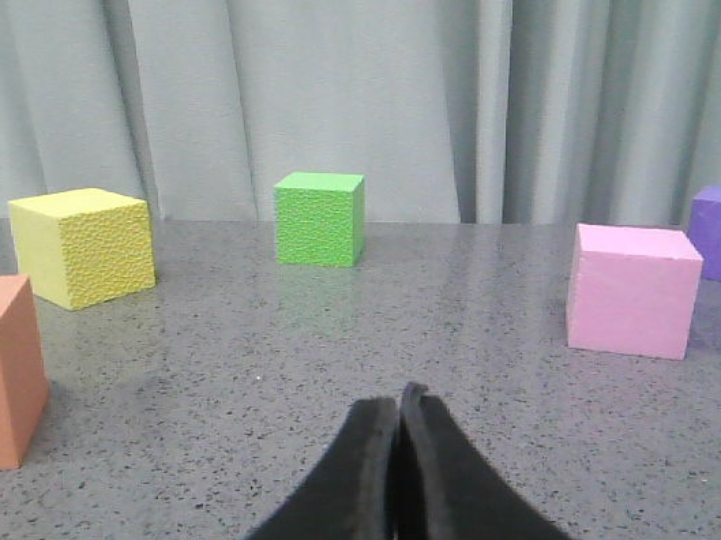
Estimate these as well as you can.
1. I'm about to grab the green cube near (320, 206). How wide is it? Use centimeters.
7 centimeters.
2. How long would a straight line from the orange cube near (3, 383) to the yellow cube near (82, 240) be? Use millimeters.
176 millimeters.
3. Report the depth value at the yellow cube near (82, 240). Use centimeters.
41 centimeters.
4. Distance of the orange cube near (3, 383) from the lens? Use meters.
0.25 meters.
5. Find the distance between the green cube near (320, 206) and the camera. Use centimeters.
50 centimeters.
